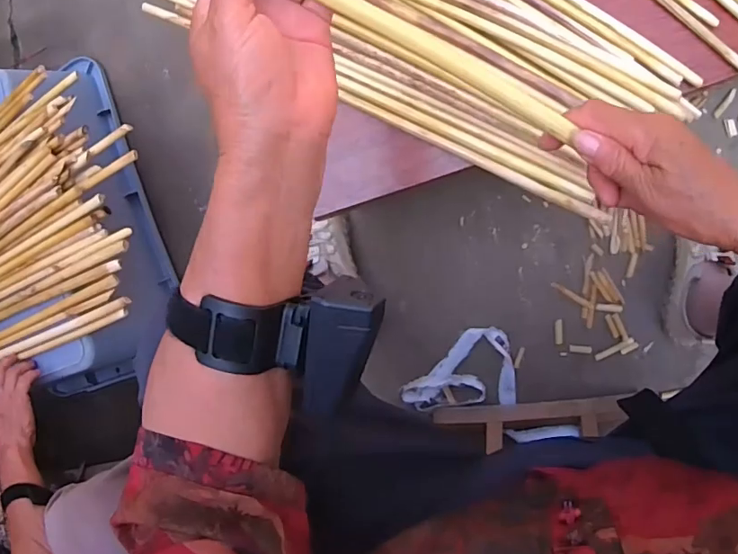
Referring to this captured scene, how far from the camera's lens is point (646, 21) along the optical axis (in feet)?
1.43

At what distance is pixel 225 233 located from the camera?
10.04 inches

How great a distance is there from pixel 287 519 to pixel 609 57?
448mm

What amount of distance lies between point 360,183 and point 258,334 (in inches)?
11.84

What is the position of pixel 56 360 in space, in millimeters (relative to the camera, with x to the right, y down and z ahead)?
(-415, 129, 654)

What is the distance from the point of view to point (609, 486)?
30.3cm

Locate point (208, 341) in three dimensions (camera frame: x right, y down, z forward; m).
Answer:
(-0.077, 0.033, 0.261)

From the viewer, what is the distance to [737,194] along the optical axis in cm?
24.4

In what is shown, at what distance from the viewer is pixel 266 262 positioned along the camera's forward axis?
0.26 m

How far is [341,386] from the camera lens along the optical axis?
278 millimetres

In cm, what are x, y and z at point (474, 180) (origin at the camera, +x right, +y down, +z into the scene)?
(13.6, -12.2, 69.5)

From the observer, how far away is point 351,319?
26.4 centimetres

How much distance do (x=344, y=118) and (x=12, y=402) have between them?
538 mm

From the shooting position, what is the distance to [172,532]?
9.66 inches

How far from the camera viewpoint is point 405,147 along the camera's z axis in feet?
1.71
